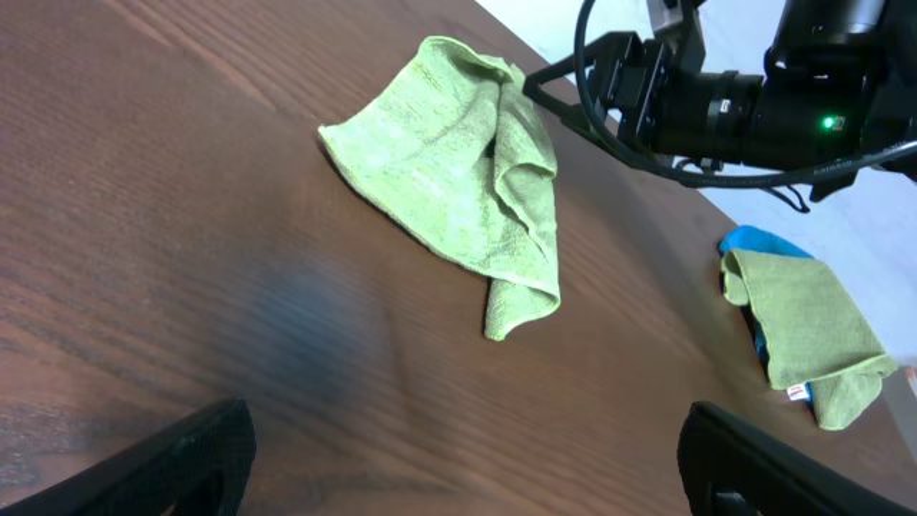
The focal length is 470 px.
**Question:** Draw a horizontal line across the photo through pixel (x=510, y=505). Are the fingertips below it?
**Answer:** No.

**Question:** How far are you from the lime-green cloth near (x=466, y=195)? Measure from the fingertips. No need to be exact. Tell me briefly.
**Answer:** I estimate 27 centimeters.

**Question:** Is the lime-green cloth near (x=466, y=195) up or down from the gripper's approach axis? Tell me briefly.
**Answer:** The gripper should go down.

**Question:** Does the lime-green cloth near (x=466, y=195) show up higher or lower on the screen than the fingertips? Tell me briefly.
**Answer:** In the frame, the lime-green cloth near (x=466, y=195) appears higher than the fingertips.

